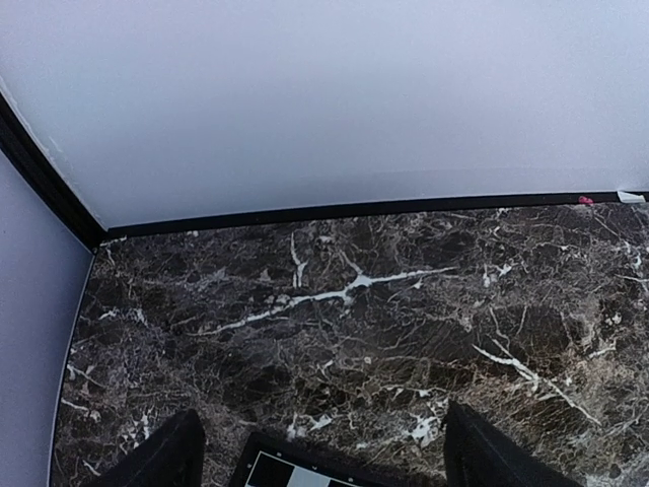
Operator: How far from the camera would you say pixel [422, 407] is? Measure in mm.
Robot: 280 mm
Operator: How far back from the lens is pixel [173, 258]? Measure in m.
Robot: 0.403 m
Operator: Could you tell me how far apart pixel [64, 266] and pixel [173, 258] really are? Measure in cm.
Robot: 19.4 cm
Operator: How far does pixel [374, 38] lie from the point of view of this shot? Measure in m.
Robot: 0.263 m
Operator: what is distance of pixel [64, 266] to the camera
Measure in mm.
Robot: 417 mm
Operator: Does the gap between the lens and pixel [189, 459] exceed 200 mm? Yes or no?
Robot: No
